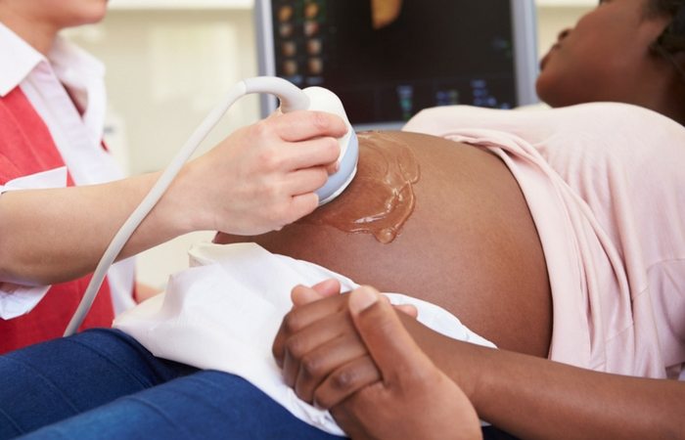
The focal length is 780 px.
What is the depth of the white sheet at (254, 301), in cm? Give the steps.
Edges: (196, 246), (496, 346)
Actual span ≈ 28.8 cm
Span in pixels = √((496 - 196)² + (346 - 246)²) = 316 px
Depth = focal length × actual span / span in pixels = 780 × 28.8 / 316 = 71.1 cm
